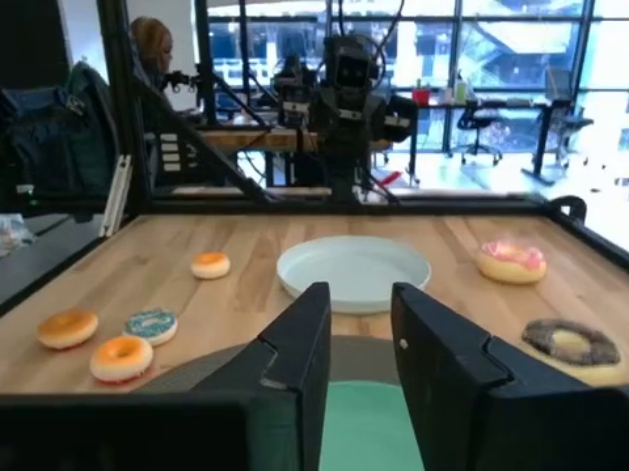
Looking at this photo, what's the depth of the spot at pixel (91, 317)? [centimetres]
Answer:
That's 41.9 cm.
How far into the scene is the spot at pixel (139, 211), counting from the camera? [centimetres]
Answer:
Maybe 77.5 cm.
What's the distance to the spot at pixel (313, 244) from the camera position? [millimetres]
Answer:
It's 584 mm away.
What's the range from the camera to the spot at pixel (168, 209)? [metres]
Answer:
Somewhere near 0.780 m.
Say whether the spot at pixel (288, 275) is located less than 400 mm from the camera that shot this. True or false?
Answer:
false
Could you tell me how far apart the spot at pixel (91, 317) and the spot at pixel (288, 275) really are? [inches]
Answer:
About 8.5 in, straight-line.
